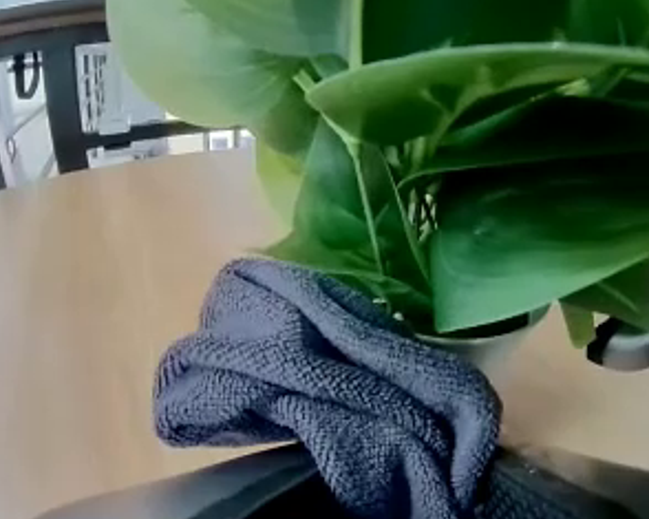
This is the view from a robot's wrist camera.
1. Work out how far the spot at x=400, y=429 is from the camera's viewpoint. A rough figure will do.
The camera is 7 centimetres from the spot at x=400, y=429.
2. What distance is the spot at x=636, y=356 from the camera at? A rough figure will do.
Close to 8 centimetres.
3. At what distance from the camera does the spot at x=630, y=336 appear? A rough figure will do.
Roughly 9 centimetres from the viewpoint.
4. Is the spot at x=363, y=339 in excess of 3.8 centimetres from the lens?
Yes
